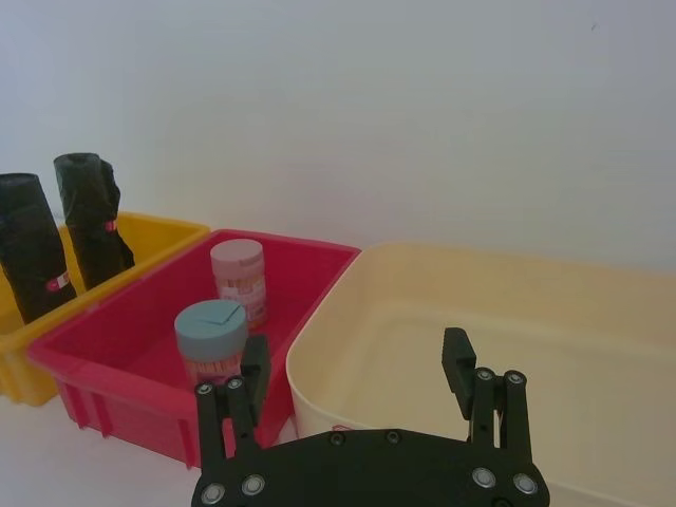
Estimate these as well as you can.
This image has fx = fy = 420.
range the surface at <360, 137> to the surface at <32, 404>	39.9 cm
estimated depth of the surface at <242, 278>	38.6 cm
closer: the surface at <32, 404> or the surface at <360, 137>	The surface at <32, 404>
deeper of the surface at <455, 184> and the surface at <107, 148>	The surface at <107, 148>
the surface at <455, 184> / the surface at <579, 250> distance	14.9 cm
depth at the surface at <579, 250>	44.1 cm
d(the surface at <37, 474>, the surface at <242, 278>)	20.1 cm
